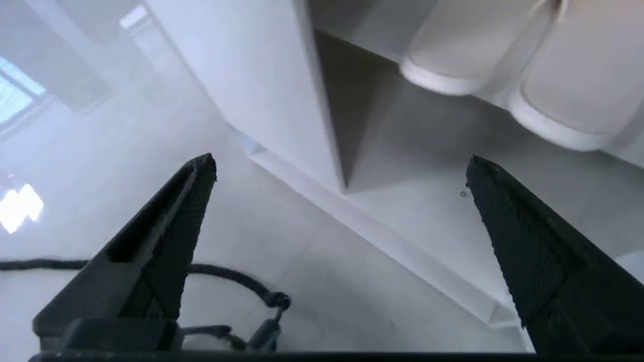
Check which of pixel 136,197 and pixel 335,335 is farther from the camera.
Probably pixel 136,197.
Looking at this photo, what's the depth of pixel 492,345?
Roughly 43.6 centimeters from the viewpoint.
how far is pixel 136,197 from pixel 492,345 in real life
About 65.8 centimeters, straight-line.
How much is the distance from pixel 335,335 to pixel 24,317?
I'd say 57.7 centimeters.
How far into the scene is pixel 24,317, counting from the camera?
59.7 centimeters from the camera.
